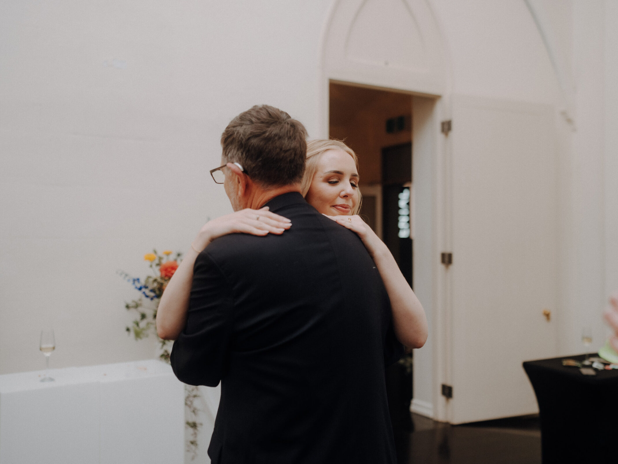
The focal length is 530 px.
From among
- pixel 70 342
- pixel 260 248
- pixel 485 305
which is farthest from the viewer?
pixel 485 305

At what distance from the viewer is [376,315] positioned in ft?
3.83

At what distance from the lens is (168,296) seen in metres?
1.12

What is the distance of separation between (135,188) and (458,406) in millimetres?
2869

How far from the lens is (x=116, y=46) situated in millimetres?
3124

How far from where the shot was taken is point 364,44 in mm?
3897

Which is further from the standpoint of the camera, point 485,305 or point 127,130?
point 485,305

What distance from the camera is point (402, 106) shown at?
7.16 m

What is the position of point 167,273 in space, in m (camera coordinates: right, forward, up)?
(-0.76, 2.84, -0.22)

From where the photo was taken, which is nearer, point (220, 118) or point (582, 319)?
point (220, 118)

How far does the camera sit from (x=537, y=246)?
4.43 metres

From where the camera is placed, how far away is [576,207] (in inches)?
183

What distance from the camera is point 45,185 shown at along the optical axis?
294cm

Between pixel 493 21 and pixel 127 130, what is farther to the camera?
pixel 493 21

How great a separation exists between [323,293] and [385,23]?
341 cm

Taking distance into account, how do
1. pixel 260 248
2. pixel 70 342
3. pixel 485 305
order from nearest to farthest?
pixel 260 248 → pixel 70 342 → pixel 485 305

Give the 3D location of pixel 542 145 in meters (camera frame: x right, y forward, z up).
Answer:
(1.99, 4.44, 0.74)

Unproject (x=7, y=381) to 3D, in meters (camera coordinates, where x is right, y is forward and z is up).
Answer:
(-1.40, 2.49, -0.69)

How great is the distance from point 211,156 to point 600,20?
12.0ft

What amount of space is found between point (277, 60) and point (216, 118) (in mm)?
607

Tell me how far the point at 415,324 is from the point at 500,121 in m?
3.46

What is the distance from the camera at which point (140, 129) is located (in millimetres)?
3178

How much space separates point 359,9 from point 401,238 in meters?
3.52
